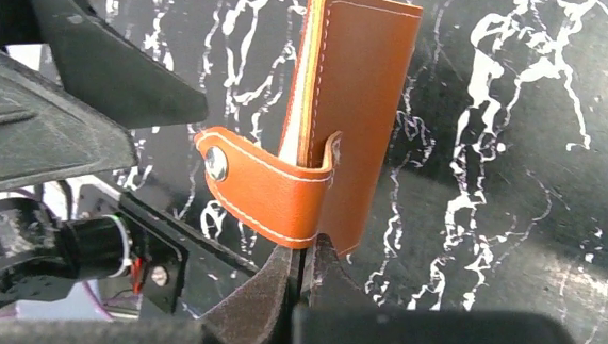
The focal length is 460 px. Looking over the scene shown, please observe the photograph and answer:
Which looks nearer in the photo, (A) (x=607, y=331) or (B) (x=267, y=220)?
(B) (x=267, y=220)

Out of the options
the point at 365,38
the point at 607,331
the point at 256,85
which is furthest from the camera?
the point at 256,85

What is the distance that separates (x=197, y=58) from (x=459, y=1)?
0.238m

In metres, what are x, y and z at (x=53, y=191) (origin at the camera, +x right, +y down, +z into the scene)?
(-0.297, 0.023, 0.563)

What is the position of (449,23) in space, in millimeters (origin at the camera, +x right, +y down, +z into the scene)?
(87, -88, 272)

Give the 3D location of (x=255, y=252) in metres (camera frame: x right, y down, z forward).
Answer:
(-0.039, 0.066, 0.379)

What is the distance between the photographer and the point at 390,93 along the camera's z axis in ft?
0.538

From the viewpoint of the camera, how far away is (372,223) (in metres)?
0.307

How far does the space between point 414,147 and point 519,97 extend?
0.068 m

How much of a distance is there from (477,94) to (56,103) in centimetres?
21.1

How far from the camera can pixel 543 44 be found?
0.785 feet

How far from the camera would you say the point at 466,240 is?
267mm

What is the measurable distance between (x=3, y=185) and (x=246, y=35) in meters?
0.251

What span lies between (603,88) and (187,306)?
37.9cm

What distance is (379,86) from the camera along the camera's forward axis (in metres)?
0.156

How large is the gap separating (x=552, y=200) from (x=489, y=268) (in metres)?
0.052

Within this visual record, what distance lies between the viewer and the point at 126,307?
0.507 m

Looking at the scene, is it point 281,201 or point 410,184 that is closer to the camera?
point 281,201

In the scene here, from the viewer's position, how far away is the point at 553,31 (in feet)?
0.775

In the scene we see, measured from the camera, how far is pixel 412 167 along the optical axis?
28.9cm

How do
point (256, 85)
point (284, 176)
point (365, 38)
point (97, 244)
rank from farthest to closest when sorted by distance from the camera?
1. point (97, 244)
2. point (256, 85)
3. point (365, 38)
4. point (284, 176)

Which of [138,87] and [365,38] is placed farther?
[138,87]

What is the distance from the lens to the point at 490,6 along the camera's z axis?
257 mm
